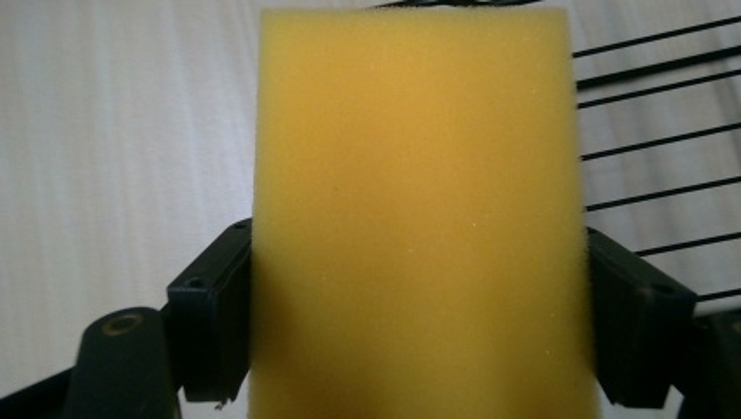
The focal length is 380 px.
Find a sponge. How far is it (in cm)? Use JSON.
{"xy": [418, 219], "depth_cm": 6.7}
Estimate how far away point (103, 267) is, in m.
0.176
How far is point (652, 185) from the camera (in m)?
0.159
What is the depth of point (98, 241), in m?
0.177
